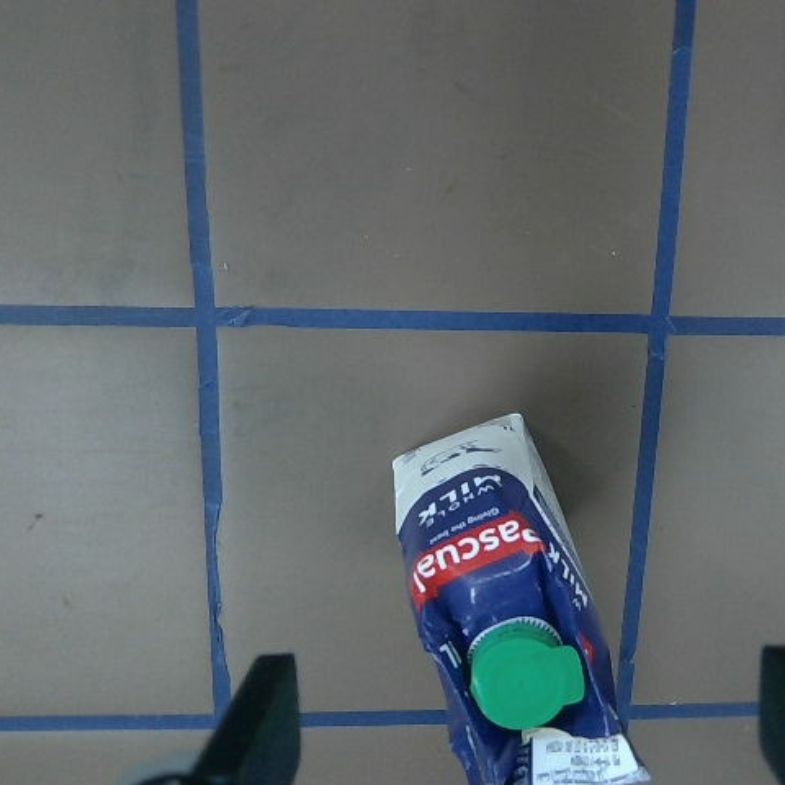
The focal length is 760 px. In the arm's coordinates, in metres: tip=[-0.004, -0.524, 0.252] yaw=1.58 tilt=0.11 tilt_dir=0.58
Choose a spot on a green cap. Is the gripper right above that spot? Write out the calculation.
Green cap: pixel (517, 679)
Spot straight below the gripper: (483, 498)
Offset right in the image ≈ 0.007 m
Offset up in the image ≈ -0.044 m
Image right, in the arm's axes = (cos(yaw), sin(yaw)) = (cos(1.58), sin(1.58)) = (-0.009, 1.000)
Image up, in the arm's axes = (-sin(yaw), cos(yaw)) = (-1.000, -0.009)
Move = offset right × image right + offset up × image up = 0.007 × (-0.009, 1.000) + (-0.044) × (-1.000, -0.009) = (0.044, 0.007) m
Target = tip + move = (-0.004, -0.524) + (0.044, 0.007) = (0.040, -0.517) m
Length of the move = √(0.044² + 0.007²) = 0.045 m
Lined up (within 0.02 m)? 0.045 ≥ 0.02, so no
